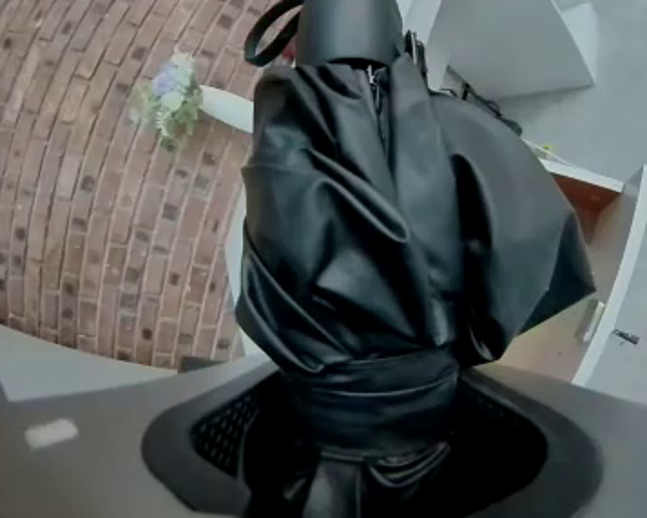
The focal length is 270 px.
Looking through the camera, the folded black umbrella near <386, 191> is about 6.6 centimeters away.
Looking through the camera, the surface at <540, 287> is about 6.6 centimeters away.
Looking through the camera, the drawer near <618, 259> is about 15.8 centimeters away.
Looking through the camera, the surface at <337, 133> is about 6.6 centimeters away.
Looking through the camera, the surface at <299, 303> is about 7.6 centimeters away.
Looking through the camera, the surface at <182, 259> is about 76.6 centimeters away.
